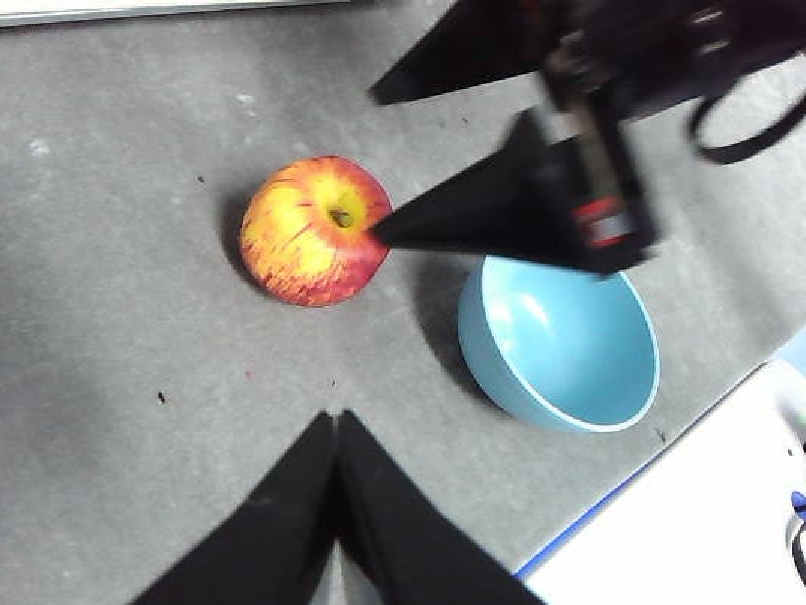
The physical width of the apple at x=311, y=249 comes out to 6.8 cm.
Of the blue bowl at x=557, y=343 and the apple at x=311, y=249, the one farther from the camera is the blue bowl.
